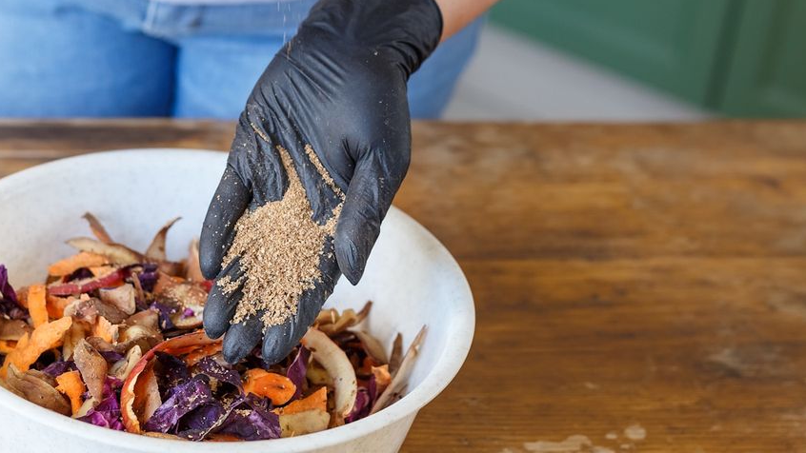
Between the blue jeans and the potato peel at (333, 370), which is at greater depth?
the blue jeans
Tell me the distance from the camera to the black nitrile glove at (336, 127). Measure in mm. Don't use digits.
nine hundred millimetres
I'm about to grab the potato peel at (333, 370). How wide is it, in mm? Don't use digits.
thirteen millimetres
